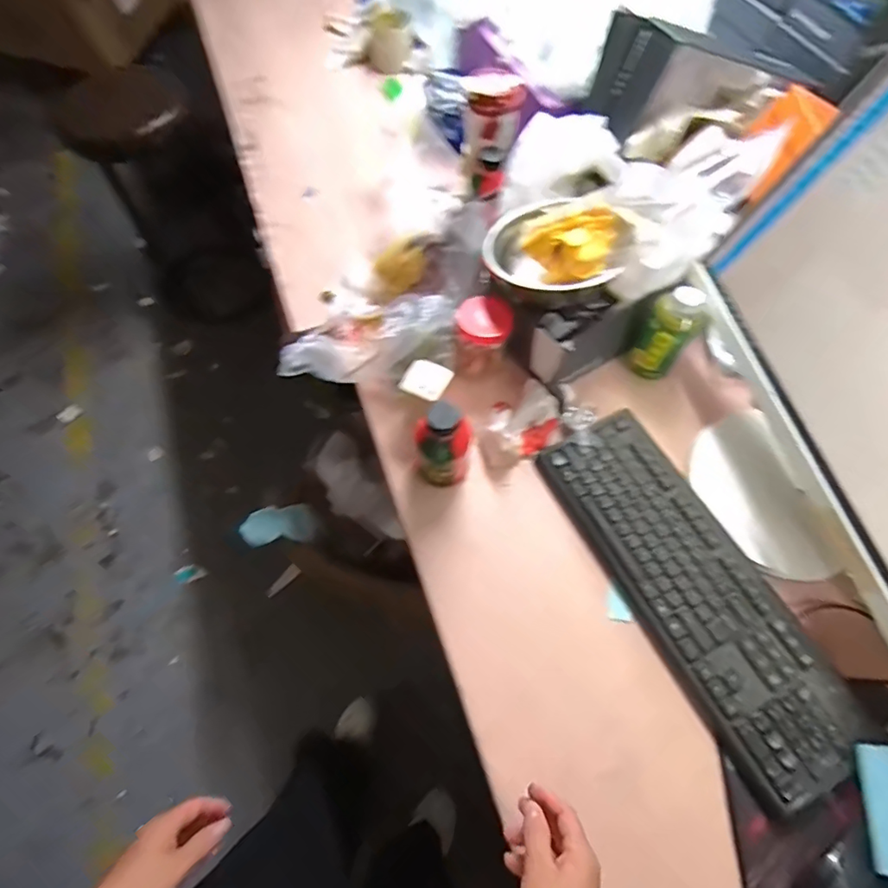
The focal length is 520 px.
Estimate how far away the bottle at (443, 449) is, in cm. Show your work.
Edges: (449, 401), (435, 486)
Actual size ≈ 10.5 cm
Size in the image = √((449 - 435)² + (486 - 401)²) = 86 px
Depth = focal length · actual size / size in the image = 520 · 10.5 / 86 = 63.5 cm
